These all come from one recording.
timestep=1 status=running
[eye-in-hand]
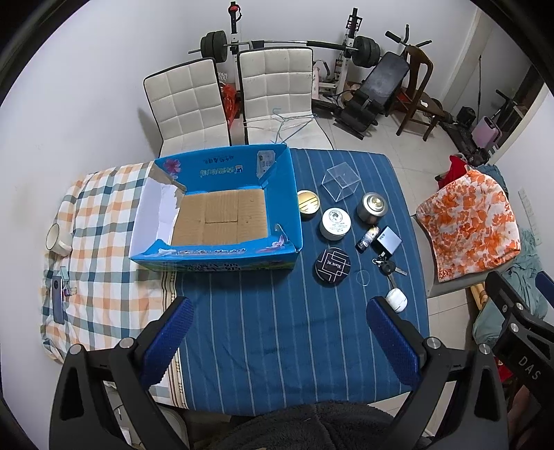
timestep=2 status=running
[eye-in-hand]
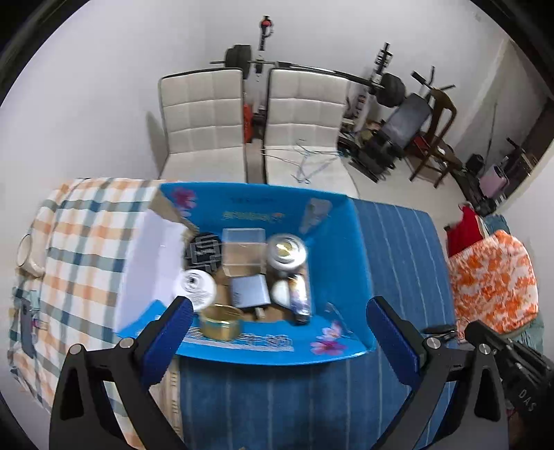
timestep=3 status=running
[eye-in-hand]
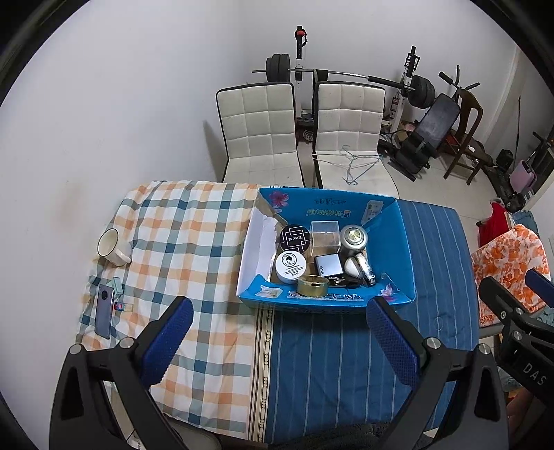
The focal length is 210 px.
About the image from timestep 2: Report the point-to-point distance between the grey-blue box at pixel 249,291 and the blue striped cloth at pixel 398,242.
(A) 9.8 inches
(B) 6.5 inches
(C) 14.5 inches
C
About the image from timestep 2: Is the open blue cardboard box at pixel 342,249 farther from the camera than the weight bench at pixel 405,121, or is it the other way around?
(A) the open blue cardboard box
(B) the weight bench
B
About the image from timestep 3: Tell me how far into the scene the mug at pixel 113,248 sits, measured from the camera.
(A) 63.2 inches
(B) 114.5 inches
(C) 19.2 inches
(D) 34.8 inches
C
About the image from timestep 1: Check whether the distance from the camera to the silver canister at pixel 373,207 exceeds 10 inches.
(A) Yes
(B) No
A
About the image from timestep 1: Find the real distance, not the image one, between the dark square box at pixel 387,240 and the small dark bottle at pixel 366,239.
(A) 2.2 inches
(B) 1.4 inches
A
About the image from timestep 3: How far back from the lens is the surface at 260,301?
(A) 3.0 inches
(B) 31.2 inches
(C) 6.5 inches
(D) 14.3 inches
D
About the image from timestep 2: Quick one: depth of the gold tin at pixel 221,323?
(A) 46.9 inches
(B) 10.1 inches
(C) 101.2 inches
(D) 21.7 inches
B
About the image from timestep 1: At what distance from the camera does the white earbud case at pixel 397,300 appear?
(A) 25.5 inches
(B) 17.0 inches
B
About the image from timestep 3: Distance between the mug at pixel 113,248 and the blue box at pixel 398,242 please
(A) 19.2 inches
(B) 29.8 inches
B
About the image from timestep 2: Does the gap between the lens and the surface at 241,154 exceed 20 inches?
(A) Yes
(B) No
A
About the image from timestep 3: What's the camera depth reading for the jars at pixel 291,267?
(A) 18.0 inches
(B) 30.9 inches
A
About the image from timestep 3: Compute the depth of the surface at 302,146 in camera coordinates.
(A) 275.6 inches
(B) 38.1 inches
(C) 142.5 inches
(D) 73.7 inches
D
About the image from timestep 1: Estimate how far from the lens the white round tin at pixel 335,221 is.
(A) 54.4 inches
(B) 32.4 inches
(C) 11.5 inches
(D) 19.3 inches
D
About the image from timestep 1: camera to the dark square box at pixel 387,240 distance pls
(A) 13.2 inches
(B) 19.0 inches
B
